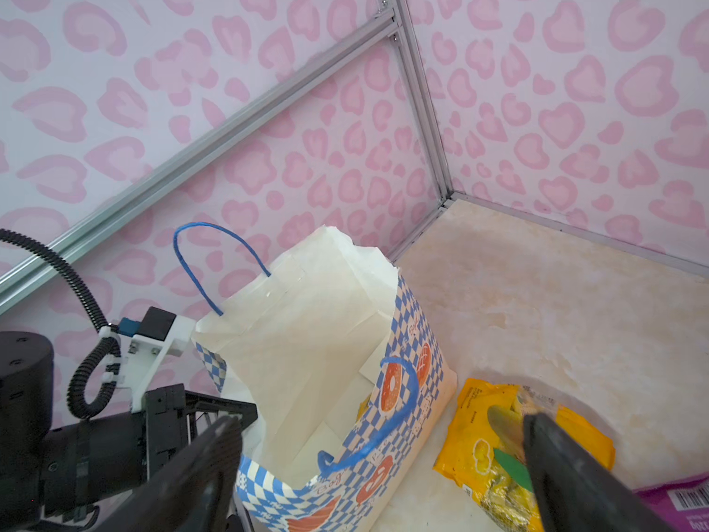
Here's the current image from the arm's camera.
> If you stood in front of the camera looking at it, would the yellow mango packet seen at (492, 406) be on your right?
No.
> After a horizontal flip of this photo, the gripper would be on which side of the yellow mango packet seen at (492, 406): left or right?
Right.
